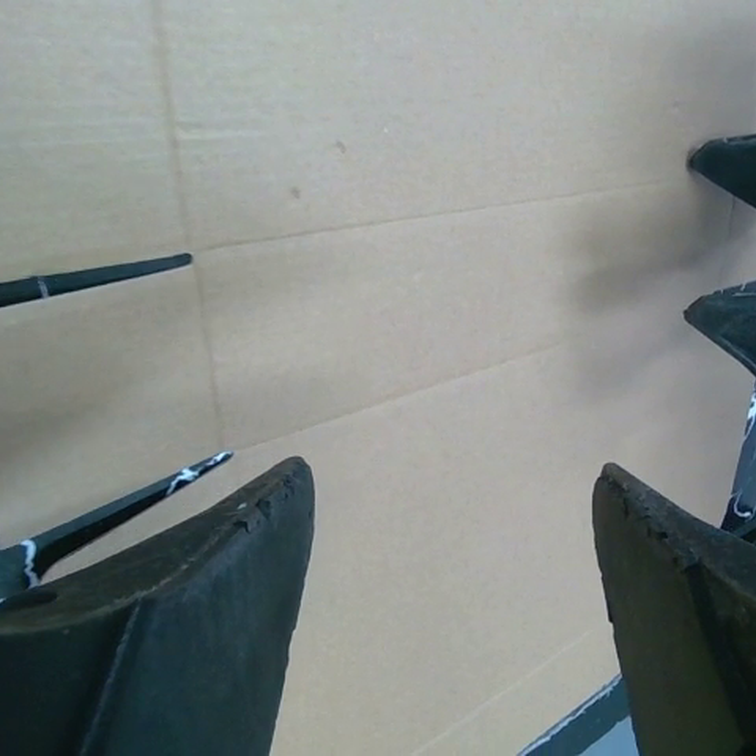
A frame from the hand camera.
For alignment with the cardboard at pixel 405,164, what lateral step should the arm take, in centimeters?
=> 1.4 centimeters to the left
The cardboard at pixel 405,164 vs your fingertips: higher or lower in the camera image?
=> higher
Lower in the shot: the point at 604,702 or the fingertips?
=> the point at 604,702
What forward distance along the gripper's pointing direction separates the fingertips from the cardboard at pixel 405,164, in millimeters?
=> 95 millimeters
